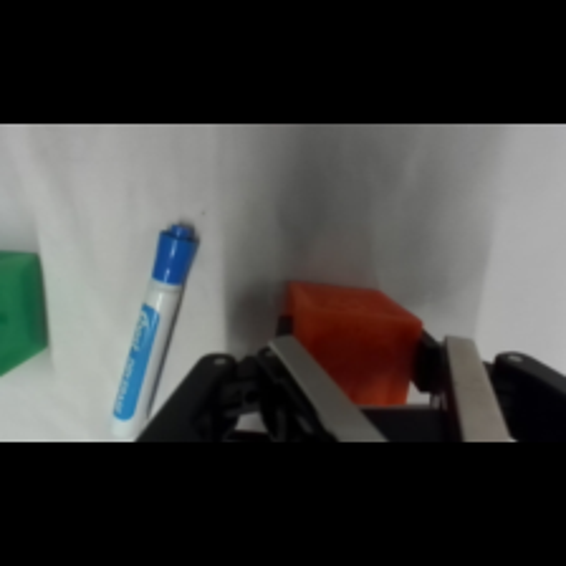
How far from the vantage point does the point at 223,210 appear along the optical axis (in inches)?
6.27

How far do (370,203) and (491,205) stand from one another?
0.216 ft

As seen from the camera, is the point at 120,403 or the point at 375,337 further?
the point at 120,403

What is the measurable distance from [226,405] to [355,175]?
0.125 m

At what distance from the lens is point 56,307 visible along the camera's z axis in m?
0.167

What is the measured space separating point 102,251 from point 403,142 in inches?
6.53

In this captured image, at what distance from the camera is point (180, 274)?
154 millimetres

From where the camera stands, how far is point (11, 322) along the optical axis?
0.147m

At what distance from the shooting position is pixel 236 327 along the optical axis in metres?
0.173

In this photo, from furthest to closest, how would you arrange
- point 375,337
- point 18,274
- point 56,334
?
point 56,334 > point 18,274 > point 375,337

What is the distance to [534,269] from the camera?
17.2cm

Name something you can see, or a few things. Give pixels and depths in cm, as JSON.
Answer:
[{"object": "green cube", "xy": [18, 309], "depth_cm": 15.2}, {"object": "red cube", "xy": [352, 334], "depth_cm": 12.6}, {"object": "blue marker", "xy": [152, 332], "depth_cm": 15.6}]

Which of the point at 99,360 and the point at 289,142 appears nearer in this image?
the point at 289,142

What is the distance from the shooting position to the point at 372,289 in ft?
0.560

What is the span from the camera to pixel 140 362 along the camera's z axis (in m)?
0.159

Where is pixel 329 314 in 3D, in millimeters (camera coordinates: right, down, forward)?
(18, 11, 124)

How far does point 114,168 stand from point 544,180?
0.223m

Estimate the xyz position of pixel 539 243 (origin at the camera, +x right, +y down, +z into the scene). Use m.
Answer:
(0.141, -0.024, 0.169)
